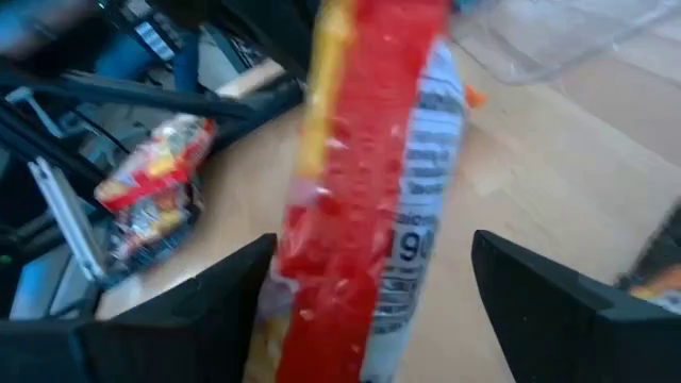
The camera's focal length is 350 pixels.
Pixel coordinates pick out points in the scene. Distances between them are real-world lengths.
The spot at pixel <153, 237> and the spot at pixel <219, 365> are 0.321m apart.
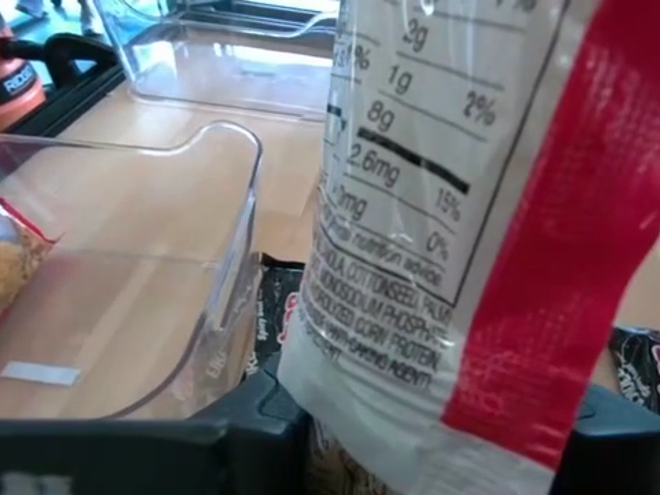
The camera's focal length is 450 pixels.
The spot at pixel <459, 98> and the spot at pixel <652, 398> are 0.255m apart.
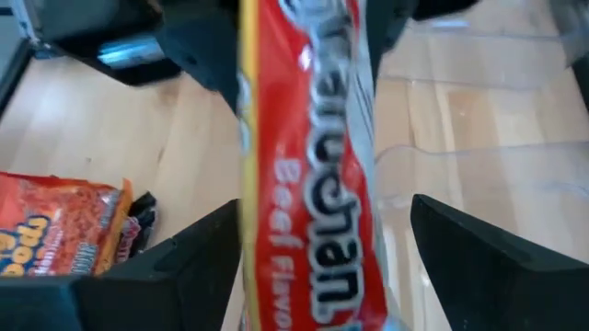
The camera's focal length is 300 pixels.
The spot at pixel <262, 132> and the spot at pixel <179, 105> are 0.338m apart.
